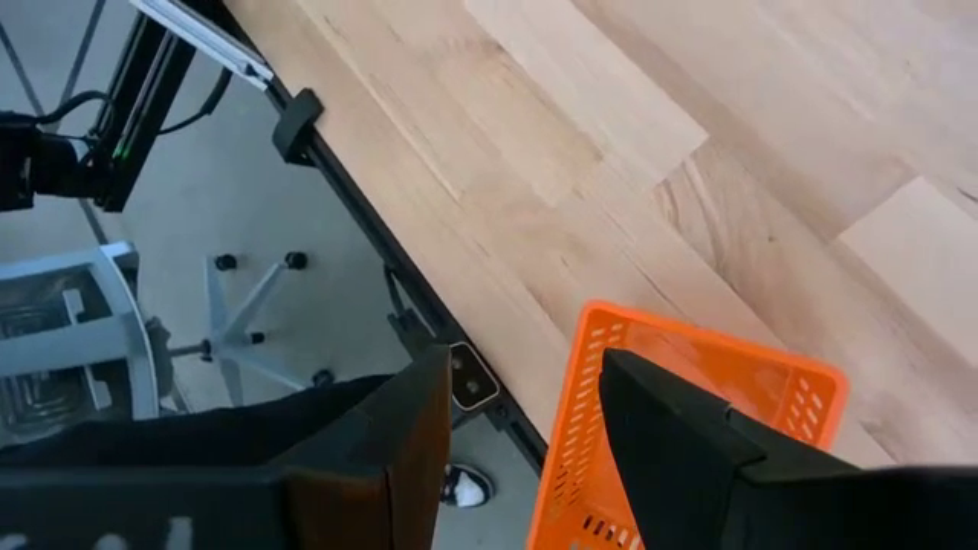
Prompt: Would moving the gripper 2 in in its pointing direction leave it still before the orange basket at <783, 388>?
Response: Yes

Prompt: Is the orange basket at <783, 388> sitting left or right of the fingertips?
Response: Right

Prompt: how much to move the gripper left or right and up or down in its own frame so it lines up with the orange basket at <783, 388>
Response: Right: 5.6 in; down: 3.4 in

